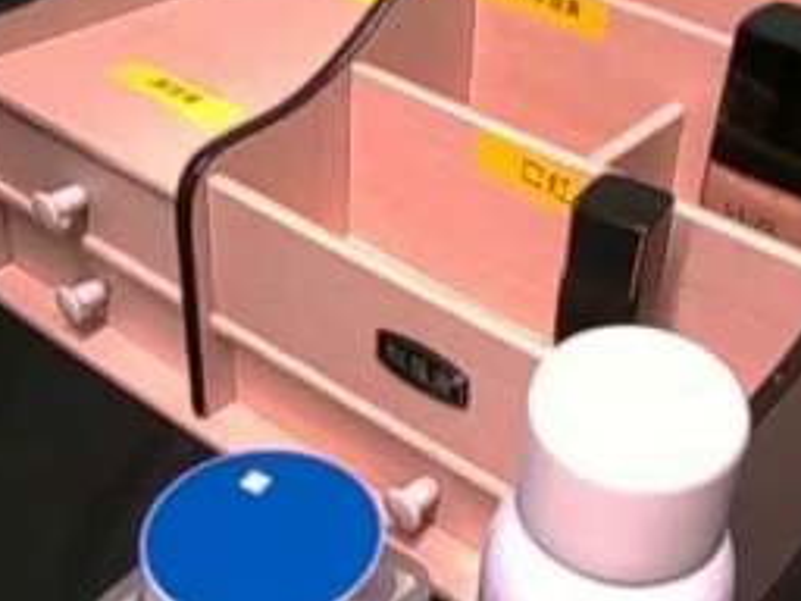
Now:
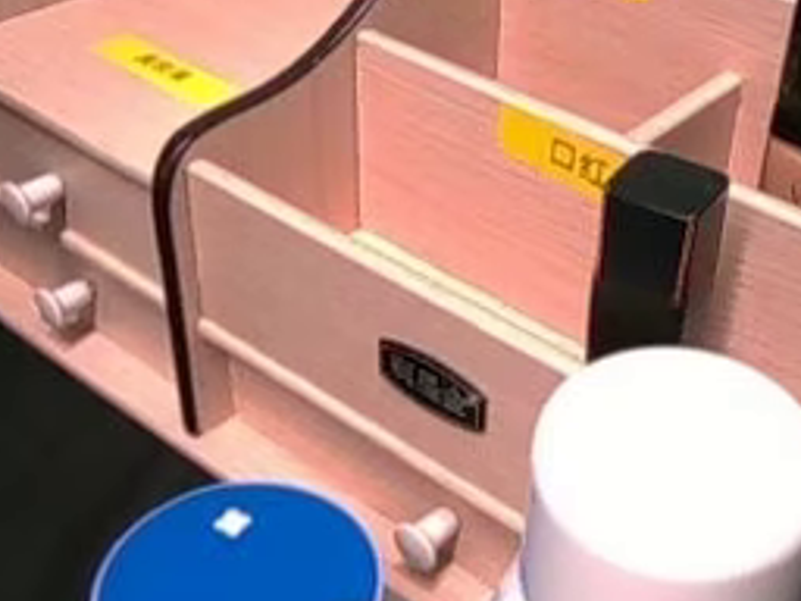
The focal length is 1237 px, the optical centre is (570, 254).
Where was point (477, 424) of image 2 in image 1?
[460, 401]
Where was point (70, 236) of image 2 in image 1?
[90, 240]
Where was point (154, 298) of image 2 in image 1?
[169, 296]
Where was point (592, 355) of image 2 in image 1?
[561, 339]
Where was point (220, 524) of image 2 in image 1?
[245, 483]
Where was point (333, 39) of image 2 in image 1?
[331, 70]
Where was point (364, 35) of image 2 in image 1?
[357, 67]
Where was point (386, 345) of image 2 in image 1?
[382, 335]
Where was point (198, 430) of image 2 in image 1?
[205, 412]
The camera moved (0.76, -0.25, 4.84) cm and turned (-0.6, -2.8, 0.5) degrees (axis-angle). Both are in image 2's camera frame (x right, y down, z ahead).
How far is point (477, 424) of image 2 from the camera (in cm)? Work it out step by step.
Match in image 1: (460, 401)
Lens distortion: small
Corrected for the turn = (460, 401) rotated by (0.6, 2.8, -0.5) degrees = (522, 388)
Parallax in x = 522 - 477 = 45 px
Pixels from centre = 522 - 570 = -48 px
Depth = (focal length × move right - pixels from centre × move ahead) / parallax = (1237 × 0.76 - (-48) × 4.84) / 45 = (940.12 - (-232.32)) / 45 = 1172.44 / 45 = 26.1 cm
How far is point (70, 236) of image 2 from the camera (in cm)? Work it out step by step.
Match in image 1: (90, 240)
Lens distortion: small
Corrected for the turn = (90, 240) rotated by (0.6, 2.8, -0.5) degrees = (158, 231)
Parallax in x = 158 - 70 = 88 px
Pixels from centre = 158 - 570 = -412 px
Depth = (focal length × move right - pixels from centre × move ahead) / parallax = (1237 × 0.76 - (-412) × 4.84) / 88 = (940.12 - (-1994.08)) / 88 = 2934.2 / 88 = 33.3 cm
